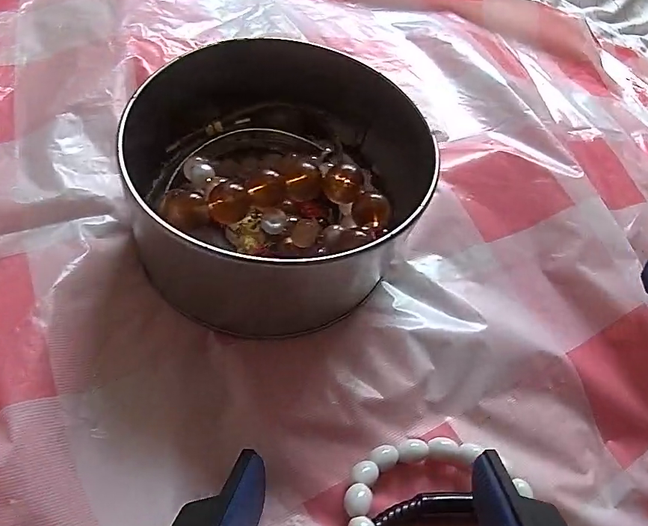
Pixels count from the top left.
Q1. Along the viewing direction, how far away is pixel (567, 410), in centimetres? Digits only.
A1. 14.3

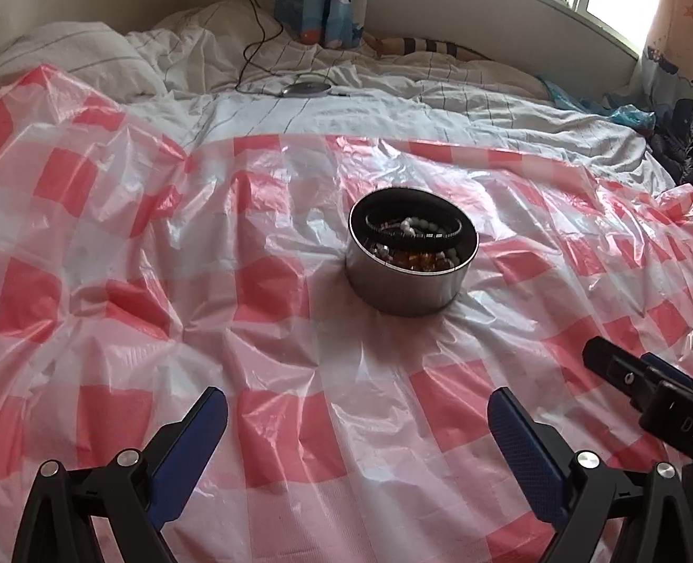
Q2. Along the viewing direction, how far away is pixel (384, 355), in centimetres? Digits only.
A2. 20.6

